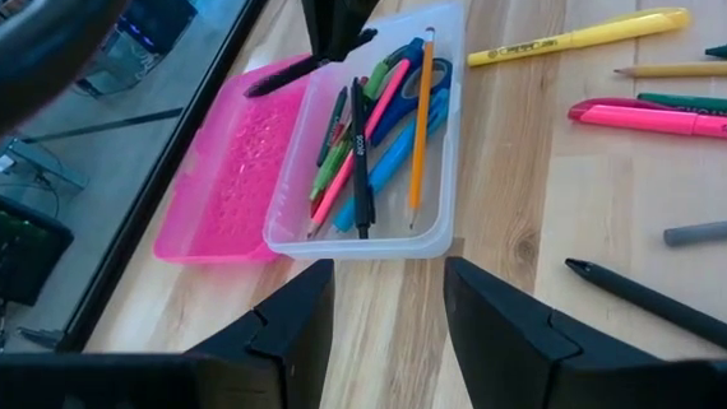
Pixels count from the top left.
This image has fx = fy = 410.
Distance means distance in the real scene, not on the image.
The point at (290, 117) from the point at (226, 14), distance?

Around 3021 millimetres.

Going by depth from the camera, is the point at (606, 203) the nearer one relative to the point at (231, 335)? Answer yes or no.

No.

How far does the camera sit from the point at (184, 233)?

Around 378 millimetres.

